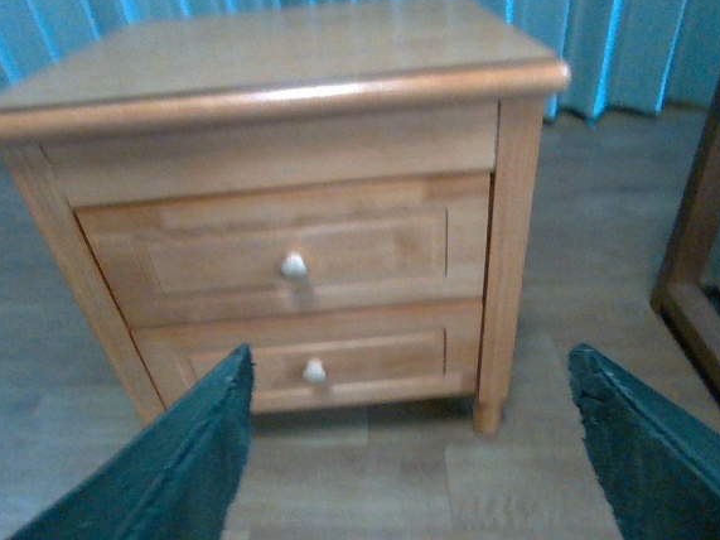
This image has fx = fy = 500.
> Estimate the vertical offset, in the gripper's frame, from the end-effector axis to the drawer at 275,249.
Down 17.2 centimetres
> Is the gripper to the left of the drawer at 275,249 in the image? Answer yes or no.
No
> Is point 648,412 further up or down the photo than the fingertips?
Down
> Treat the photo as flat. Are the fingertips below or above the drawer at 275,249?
Below
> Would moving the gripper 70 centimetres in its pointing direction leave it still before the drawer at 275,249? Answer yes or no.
No
